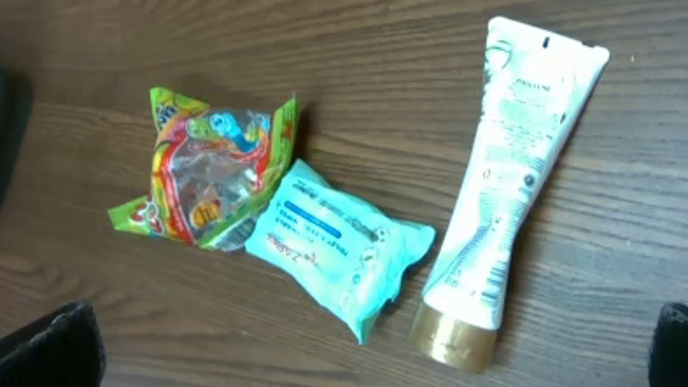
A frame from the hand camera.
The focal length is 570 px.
Q1. Quick one: lateral offset from the jaws to the white tube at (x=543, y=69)?
(A) right by 4.1 in
(B) left by 4.1 in
A1. A

Q2. In this image, how far are the gripper's fingertips from the blue wrapper?
(A) 2.5 in
(B) 6.8 in
(C) 11.1 in
(D) 4.1 in
A2. C

Q3. Can you tell how far the white tube is from the camera?
(A) 13.8 in
(B) 29.4 in
A3. A

